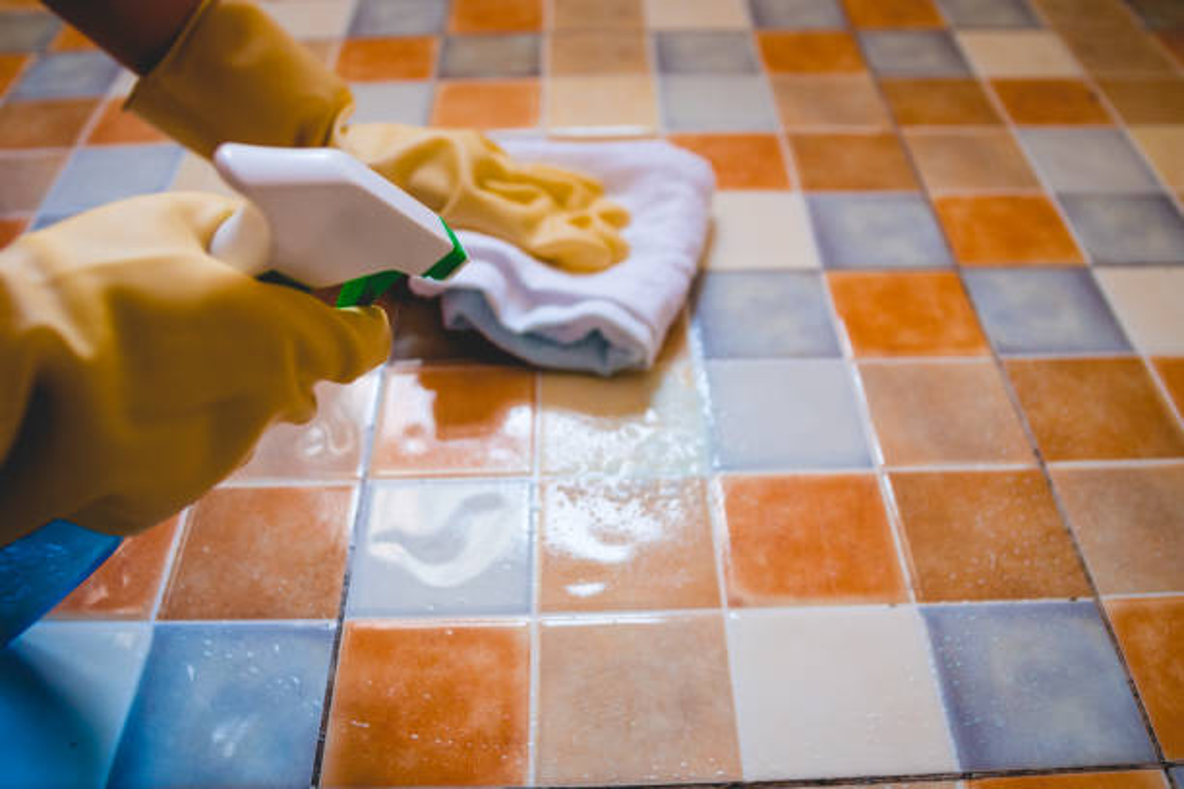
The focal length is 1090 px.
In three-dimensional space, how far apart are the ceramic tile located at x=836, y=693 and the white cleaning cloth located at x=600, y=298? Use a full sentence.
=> The ceramic tile located at x=836, y=693 and the white cleaning cloth located at x=600, y=298 sit about 0.257 m from each other.
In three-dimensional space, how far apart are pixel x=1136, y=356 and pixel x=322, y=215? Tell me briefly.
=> Pixel x=1136, y=356 and pixel x=322, y=215 sit about 0.530 m from each other.
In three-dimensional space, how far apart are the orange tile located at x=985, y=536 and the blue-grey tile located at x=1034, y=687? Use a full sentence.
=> The orange tile located at x=985, y=536 and the blue-grey tile located at x=1034, y=687 sit about 0.085 m from each other.
